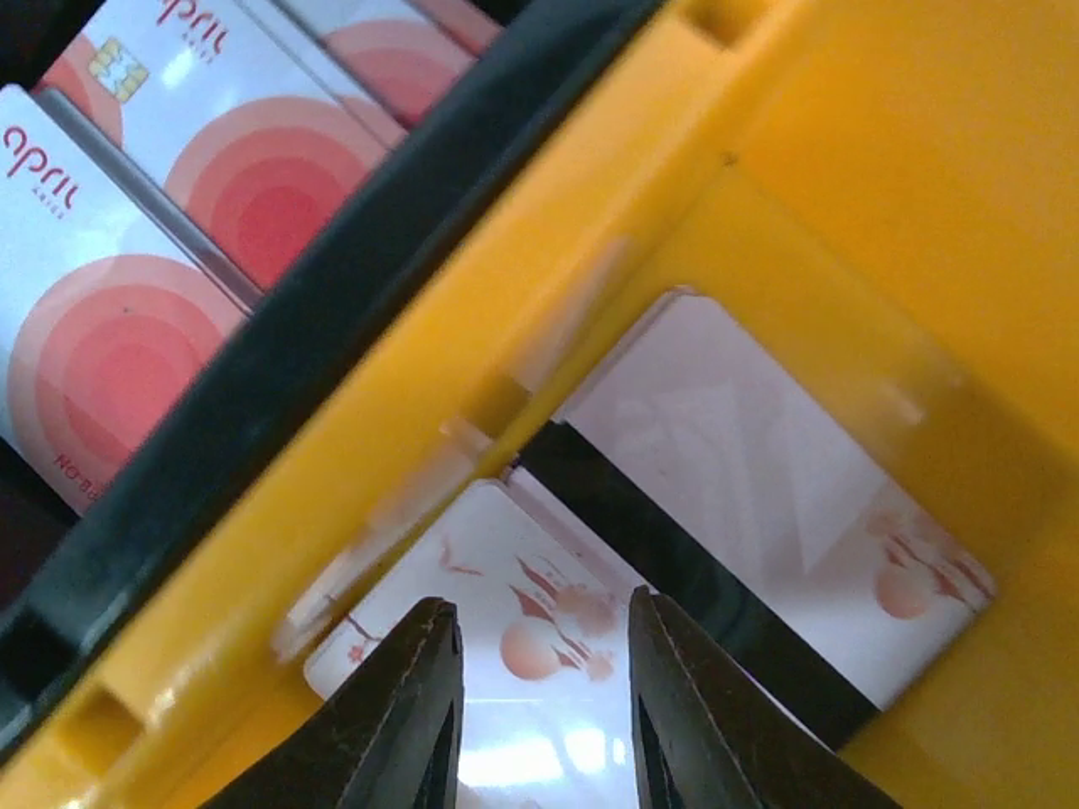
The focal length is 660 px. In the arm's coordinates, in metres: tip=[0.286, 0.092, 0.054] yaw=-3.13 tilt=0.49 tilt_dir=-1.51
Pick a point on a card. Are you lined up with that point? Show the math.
Card: at (181, 80)
Spot straight below the gripper: (550, 581)
Error right in the image ~ -0.076 m
Error up in the image ~ 0.103 m
Image right, in the arm's axes = (cos(yaw), sin(yaw)) = (cos(-3.13), sin(-3.13)) = (-1.000, -0.012)
Image up, in the arm's axes = (-sin(yaw), cos(yaw)) = (0.012, -1.000)
Move = error right * image right + error up * image up = -0.076 * (-1.000, -0.012) + 0.103 * (0.012, -1.000) = (0.077, -0.102) m
Target = tip + move = (0.286, 0.092) + (0.077, -0.102) = (0.363, -0.010) m
Length of the move = sqrt(0.077**2 + (-0.102)**2) = 0.128 m
Lined up (within 0.02 m)? 0.128 >= 0.02, so no
